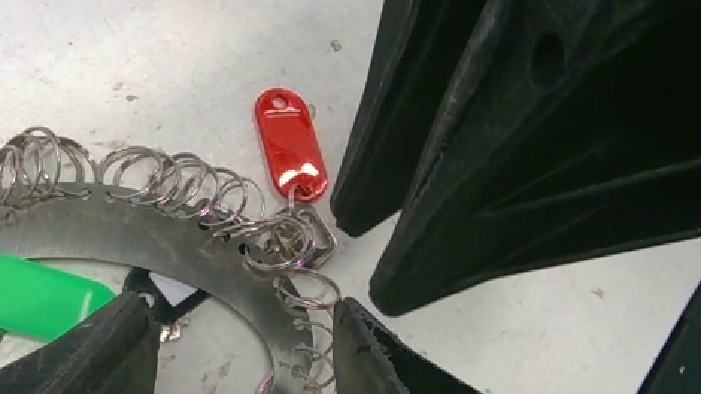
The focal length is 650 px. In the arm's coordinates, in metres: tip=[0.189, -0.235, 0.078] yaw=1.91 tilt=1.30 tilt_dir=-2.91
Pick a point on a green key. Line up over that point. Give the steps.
Green key: at (26, 299)
Going straight down, the gripper lands at: (175, 362)
Offset right in the image: about -0.048 m
Offset up in the image: about 0.014 m
Image right, in the arm's axes = (cos(yaw), sin(yaw)) = (cos(1.91), sin(1.91)) = (-0.333, 0.943)
Image up, in the arm's axes = (-sin(yaw), cos(yaw)) = (-0.943, -0.333)
Move = offset right * image right + offset up * image up = -0.048 * (-0.333, 0.943) + 0.014 * (-0.943, -0.333) = (0.003, -0.050) m
New position = tip + move = (0.189, -0.235) + (0.003, -0.050) = (0.192, -0.285) m
Distance to move = sqrt(0.003^2 + (-0.050)^2) = 0.050 m
Lined up to begin with (within 0.02 m)? 0.050 >= 0.02, so no
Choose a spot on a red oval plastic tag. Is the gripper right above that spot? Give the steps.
Red oval plastic tag: at (285, 124)
Going straight down, the gripper lands at: (175, 362)
Offset right in the image: about 0.036 m
Offset up in the image: about 0.093 m
Image right, in the arm's axes = (cos(yaw), sin(yaw)) = (cos(1.91), sin(1.91)) = (-0.333, 0.943)
Image up, in the arm's axes = (-sin(yaw), cos(yaw)) = (-0.943, -0.333)
Move = offset right * image right + offset up * image up = 0.036 * (-0.333, 0.943) + 0.093 * (-0.943, -0.333) = (-0.100, 0.003) m
New position = tip + move = (0.189, -0.235) + (-0.100, 0.003) = (0.089, -0.232) m
Distance to move = sqrt((-0.100)^2 + 0.003^2) = 0.100 m
Lined up (within 0.02 m)? 0.100 >= 0.02, so no
